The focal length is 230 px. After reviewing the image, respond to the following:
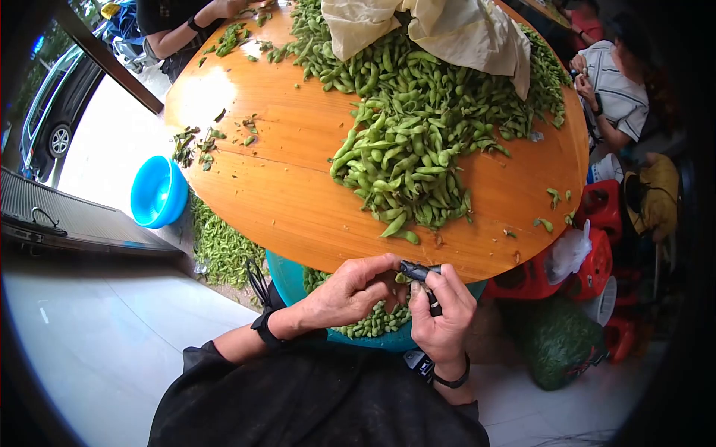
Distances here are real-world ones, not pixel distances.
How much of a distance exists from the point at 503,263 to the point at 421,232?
0.160 meters

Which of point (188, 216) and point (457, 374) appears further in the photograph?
point (188, 216)

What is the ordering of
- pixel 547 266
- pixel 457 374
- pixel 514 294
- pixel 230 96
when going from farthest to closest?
1. pixel 514 294
2. pixel 547 266
3. pixel 230 96
4. pixel 457 374

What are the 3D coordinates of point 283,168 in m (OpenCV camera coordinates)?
(-0.094, -0.064, 0.333)

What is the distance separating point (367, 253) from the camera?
311 mm

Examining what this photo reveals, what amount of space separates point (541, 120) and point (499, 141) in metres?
0.197

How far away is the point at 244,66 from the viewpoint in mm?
385

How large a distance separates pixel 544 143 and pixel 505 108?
0.147 metres

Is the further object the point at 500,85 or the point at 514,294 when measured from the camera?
the point at 514,294

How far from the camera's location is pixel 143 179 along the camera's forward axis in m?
0.903

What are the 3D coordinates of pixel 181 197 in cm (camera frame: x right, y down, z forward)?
(-86.1, -6.9, 96.8)

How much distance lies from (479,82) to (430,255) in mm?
320

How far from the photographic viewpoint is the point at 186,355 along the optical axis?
0.216m

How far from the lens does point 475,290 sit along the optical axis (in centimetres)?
34.7

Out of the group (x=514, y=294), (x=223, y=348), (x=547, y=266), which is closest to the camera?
(x=223, y=348)

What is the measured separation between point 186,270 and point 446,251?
1.283 m

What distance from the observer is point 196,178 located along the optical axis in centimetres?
33.5

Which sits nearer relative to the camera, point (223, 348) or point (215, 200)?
point (223, 348)

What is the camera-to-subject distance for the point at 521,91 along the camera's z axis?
283mm

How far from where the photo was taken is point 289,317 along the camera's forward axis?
9.31 inches

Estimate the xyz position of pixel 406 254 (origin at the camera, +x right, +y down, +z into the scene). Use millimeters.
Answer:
(84, 61, 308)

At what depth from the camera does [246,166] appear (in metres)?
0.337

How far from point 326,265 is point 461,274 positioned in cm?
20.1
